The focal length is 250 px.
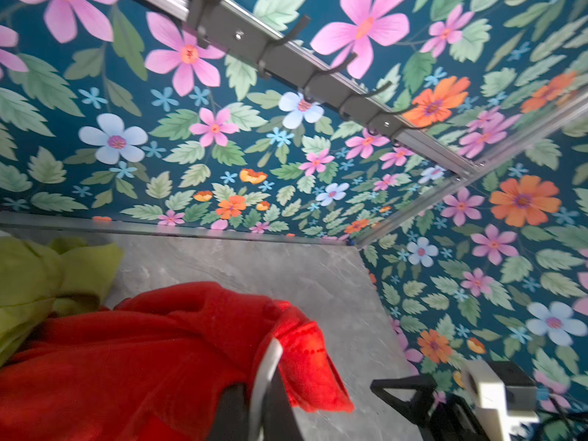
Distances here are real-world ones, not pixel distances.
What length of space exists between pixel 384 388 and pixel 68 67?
0.54 m

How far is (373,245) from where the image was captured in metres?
0.99

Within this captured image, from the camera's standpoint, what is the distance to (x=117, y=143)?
33.8 centimetres

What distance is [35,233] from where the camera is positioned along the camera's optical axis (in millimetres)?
360

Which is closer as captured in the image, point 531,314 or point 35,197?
point 35,197

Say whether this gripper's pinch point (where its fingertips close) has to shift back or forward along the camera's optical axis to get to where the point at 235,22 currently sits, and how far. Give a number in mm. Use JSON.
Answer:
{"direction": "forward", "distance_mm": 150}

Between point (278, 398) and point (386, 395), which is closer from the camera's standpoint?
point (278, 398)

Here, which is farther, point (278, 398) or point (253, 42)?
point (253, 42)

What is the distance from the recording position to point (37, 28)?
210 mm

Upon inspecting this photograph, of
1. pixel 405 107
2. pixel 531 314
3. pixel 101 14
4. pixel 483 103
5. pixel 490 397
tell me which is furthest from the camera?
pixel 531 314

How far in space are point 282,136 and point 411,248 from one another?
64.7cm

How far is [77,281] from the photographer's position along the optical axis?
31.6 cm

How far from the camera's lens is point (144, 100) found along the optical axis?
0.31 metres

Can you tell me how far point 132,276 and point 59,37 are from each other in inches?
13.48

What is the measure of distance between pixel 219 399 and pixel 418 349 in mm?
951

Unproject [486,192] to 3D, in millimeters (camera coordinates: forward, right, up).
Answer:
(764, 517, 71)

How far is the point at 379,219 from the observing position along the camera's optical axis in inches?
36.22

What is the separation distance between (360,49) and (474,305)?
0.72 meters

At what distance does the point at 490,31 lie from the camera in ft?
1.35

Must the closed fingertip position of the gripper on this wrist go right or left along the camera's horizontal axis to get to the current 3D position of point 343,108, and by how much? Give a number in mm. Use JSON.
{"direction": "right", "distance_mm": 84}

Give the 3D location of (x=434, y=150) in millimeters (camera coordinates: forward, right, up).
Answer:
(593, 300, 142)

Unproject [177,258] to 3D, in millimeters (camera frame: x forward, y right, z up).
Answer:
(489, -249, -76)

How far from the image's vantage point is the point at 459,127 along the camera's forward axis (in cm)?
60.1

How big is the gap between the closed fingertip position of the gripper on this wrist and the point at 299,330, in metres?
0.02

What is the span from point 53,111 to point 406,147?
64.8cm

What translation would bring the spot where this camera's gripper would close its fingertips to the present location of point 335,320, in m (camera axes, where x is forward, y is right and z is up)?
(0.604, 0.122, -0.205)

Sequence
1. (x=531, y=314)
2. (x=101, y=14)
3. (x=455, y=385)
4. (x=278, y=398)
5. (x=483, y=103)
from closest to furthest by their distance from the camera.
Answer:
(x=278, y=398)
(x=101, y=14)
(x=483, y=103)
(x=531, y=314)
(x=455, y=385)
